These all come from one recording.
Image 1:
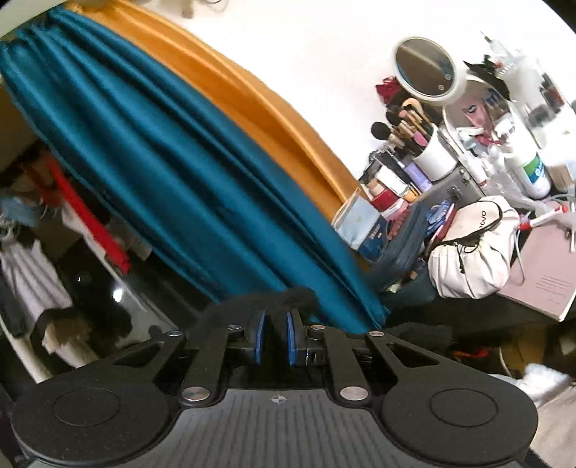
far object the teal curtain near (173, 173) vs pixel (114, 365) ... teal curtain near (173, 173)
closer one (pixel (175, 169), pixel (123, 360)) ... pixel (123, 360)
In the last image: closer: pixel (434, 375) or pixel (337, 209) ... pixel (434, 375)
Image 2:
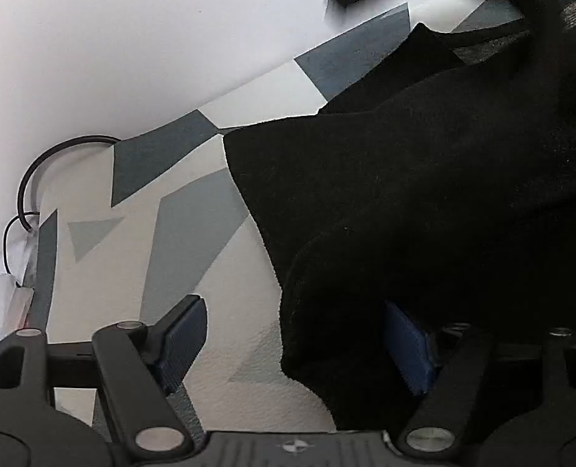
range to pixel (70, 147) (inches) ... 15.9
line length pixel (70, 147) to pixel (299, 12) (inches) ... 9.7
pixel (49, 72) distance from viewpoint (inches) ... 14.1
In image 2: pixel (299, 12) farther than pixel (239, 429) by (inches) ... 7.5
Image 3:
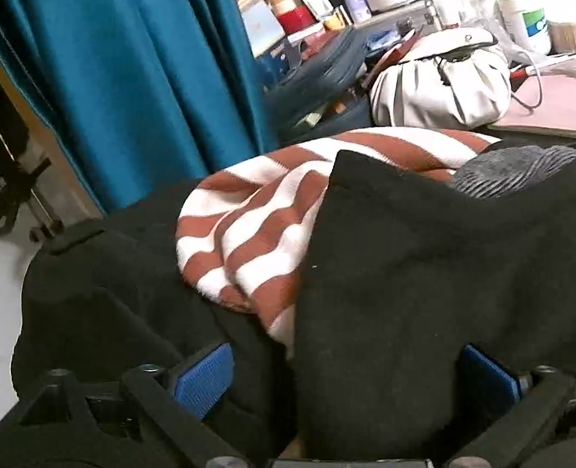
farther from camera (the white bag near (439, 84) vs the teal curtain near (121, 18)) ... white bag
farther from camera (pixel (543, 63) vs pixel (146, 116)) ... pixel (543, 63)
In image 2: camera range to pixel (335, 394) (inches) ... 5.9
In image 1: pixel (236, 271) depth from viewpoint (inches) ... 22.9
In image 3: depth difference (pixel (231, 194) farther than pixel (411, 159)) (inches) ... 1.4
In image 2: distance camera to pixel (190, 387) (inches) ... 8.0
